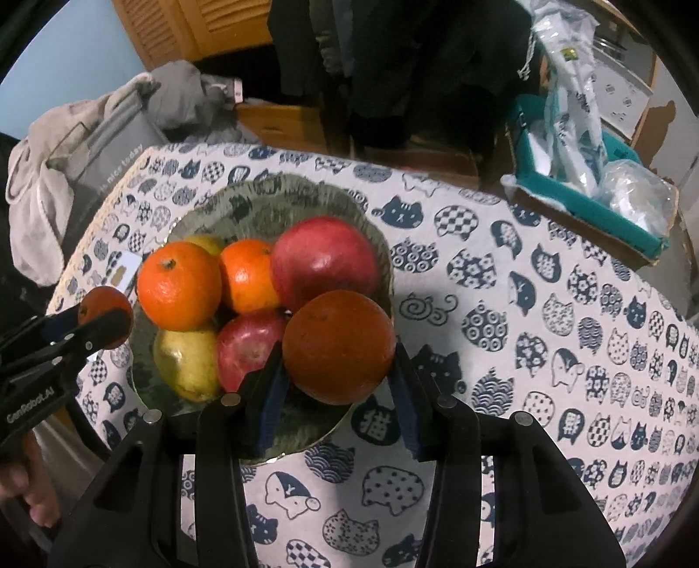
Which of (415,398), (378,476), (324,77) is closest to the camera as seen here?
(415,398)

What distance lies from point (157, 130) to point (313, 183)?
441mm

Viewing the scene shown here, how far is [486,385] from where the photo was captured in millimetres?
163

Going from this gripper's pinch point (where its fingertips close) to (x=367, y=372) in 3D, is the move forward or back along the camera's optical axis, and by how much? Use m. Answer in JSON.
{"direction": "back", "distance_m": 0.033}

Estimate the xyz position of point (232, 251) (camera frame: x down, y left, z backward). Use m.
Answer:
(-0.023, 0.079, -0.191)

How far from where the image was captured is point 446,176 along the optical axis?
0.548 meters

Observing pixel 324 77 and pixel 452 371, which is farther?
pixel 324 77

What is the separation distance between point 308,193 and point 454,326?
18.4cm

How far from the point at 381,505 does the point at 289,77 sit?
2.132 ft

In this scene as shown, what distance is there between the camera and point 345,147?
0.757 m

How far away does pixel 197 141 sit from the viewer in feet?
2.072

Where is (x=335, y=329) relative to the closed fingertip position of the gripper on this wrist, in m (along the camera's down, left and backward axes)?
(-0.020, 0.002, 0.033)

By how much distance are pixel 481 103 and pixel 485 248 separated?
371mm

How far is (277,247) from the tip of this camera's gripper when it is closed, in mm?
81

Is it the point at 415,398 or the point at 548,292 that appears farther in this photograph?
the point at 548,292

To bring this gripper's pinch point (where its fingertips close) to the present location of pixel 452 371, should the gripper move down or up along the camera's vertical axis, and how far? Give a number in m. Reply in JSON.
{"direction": "down", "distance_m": 0.024}

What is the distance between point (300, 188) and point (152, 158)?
0.335 meters

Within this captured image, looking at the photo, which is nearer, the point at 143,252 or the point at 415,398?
the point at 415,398

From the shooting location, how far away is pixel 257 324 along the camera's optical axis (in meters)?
0.167

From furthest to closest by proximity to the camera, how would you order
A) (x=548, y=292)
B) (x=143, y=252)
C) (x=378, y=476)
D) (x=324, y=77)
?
(x=324, y=77) → (x=143, y=252) → (x=548, y=292) → (x=378, y=476)

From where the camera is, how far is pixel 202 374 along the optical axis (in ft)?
0.557

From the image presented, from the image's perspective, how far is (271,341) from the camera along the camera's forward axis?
16.0 cm

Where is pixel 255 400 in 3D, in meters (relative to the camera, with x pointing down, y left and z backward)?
(0.037, 0.026, -0.076)

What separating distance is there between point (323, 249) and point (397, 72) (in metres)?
0.376

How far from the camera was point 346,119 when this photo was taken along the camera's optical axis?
2.232 ft

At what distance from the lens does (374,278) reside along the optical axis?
6.38 inches

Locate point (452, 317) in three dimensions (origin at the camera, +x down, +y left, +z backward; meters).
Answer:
(0.025, -0.083, -0.183)
